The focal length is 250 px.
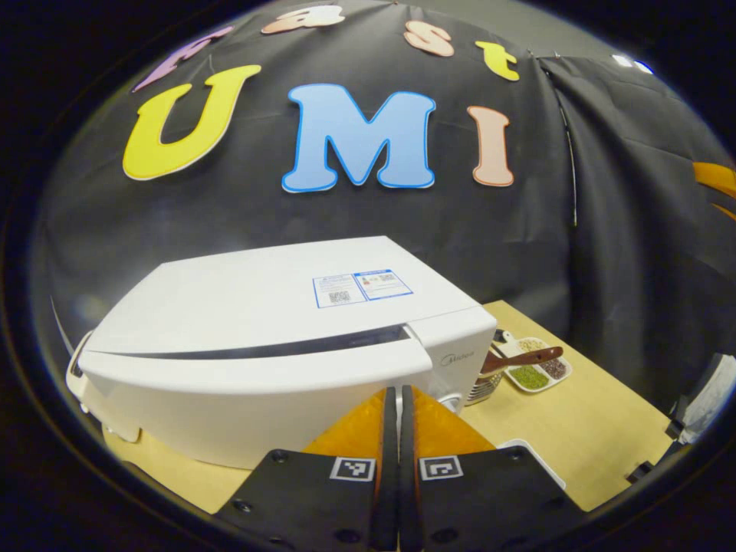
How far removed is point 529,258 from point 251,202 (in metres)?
0.832

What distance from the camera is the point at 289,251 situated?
361 millimetres

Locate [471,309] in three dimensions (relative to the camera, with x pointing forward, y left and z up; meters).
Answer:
(0.201, -0.091, -0.034)

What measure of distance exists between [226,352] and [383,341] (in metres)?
0.123

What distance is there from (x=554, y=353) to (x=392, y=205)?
0.478 metres

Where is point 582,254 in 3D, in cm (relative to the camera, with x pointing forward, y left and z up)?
(63.1, -76.5, 9.3)

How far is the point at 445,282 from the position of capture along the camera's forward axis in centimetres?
25.1

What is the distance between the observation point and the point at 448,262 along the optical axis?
647mm

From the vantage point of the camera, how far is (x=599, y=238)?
21.62 inches

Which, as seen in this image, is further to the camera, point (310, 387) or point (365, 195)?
point (365, 195)

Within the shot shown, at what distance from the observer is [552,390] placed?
1.141ft

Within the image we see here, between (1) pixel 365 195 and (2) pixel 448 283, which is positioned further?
(1) pixel 365 195

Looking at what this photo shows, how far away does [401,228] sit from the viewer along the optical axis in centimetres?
58.1

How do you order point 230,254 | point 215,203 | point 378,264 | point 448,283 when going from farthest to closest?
point 215,203 > point 230,254 > point 378,264 > point 448,283

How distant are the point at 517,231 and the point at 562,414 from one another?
61.6 cm

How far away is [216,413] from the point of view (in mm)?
126

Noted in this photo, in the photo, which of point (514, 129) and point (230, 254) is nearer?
point (230, 254)

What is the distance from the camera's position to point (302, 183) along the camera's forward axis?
19.07 inches

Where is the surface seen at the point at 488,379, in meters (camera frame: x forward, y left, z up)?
(0.329, -0.191, -0.193)

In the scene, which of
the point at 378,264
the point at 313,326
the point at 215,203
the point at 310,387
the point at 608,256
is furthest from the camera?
the point at 608,256

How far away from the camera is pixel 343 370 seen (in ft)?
0.448

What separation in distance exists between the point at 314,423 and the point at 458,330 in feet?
0.446

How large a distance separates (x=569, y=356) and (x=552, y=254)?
17.95 inches
